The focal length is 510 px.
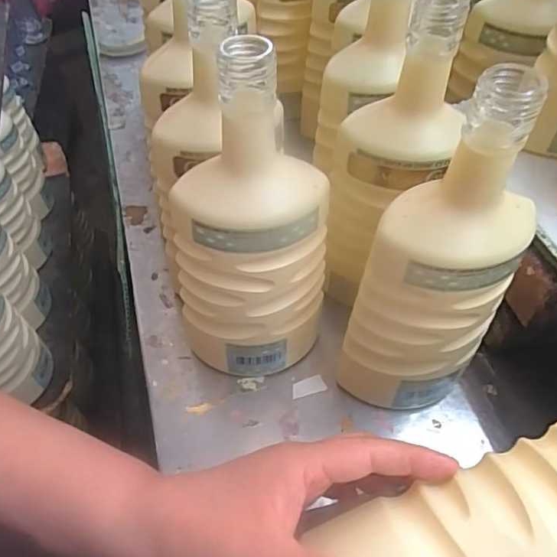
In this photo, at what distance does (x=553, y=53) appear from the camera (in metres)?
0.383

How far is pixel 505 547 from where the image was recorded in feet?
0.715

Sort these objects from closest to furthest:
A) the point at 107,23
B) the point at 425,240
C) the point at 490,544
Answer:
the point at 490,544
the point at 425,240
the point at 107,23

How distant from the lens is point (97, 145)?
5.098ft

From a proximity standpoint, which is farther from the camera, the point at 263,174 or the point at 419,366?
the point at 419,366

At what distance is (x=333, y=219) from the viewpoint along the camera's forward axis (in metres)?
0.416

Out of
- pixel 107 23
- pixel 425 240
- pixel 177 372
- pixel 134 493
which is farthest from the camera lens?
pixel 107 23

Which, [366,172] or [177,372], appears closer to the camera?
[366,172]

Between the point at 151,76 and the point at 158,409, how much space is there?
10.44 inches

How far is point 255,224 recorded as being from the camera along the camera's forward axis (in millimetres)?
306

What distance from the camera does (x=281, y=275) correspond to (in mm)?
340

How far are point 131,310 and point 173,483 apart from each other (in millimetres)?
255

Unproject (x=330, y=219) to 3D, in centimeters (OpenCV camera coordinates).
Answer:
(4.1, -4.7, 41.8)

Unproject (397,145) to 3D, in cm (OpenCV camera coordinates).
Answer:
(8.1, -9.1, 35.6)

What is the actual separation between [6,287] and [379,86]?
0.533 meters

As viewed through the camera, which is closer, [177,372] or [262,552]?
[262,552]

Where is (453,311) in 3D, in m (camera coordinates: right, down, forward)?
(0.105, 0.020, 0.314)

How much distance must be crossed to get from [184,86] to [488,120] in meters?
0.234

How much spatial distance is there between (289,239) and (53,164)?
821mm

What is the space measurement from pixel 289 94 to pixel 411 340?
16.28 inches

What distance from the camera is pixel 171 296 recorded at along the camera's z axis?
48.0cm

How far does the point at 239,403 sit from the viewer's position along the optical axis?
1.355 ft

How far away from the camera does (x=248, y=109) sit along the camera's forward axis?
0.274 meters
